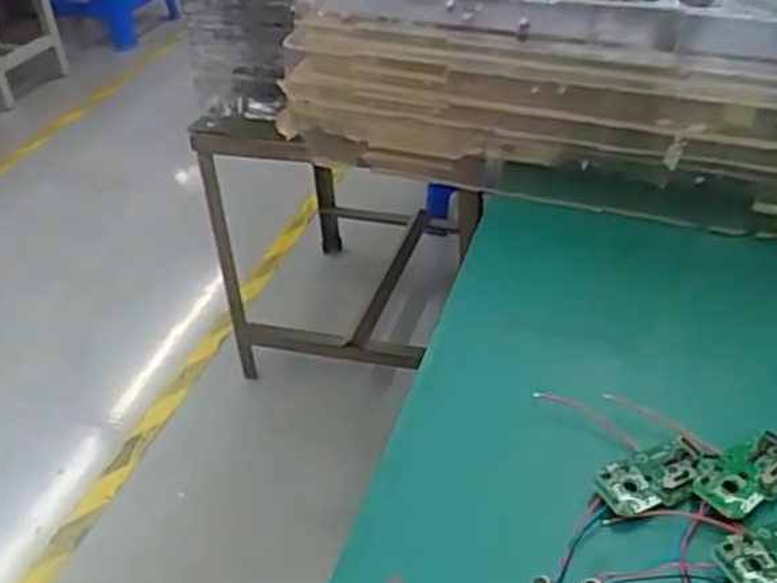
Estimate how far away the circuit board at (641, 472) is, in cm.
26.0
